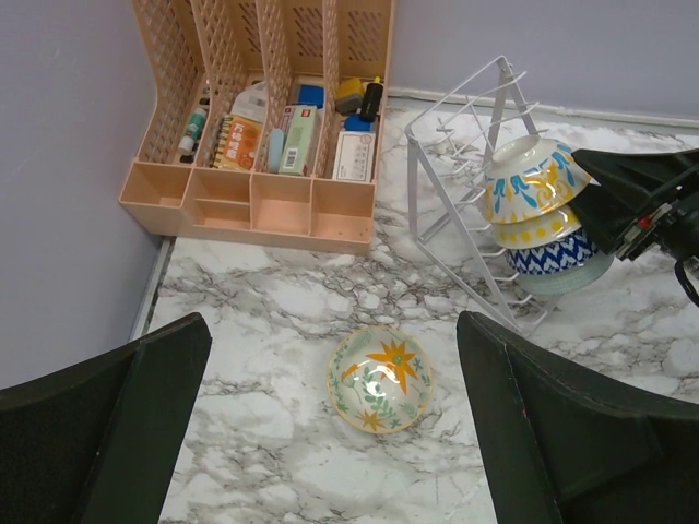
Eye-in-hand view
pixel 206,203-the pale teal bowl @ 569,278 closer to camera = The pale teal bowl @ 569,278
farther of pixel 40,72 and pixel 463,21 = Pixel 463,21
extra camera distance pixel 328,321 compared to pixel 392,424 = 3.6 inches
